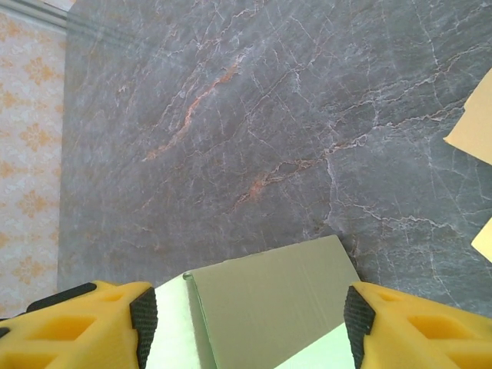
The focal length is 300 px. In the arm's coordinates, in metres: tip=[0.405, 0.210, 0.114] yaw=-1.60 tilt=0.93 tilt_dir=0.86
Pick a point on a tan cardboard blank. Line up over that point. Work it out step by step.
Tan cardboard blank: pixel (272, 301)
Where the gripper would land: (378, 257)
Error right in the image ≈ -0.013 m
Error up in the image ≈ -0.009 m
Image right, in the arm's axes = (cos(yaw), sin(yaw)) = (cos(-1.60), sin(-1.60)) = (-0.029, -1.000)
Image up, in the arm's axes = (-sin(yaw), cos(yaw)) = (1.000, -0.029)
Move = error right * image right + error up * image up = -0.013 * (-0.029, -1.000) + (-0.009) * (1.000, -0.029) = (-0.009, 0.013) m
Goal = tip + move = (0.405, 0.210) + (-0.009, 0.013) = (0.396, 0.223) m
Length of the move = sqrt((-0.009)^2 + 0.013^2) = 0.016 m
Lined up to begin with (within 0.02 m)? 0.016 < 0.02, so yes
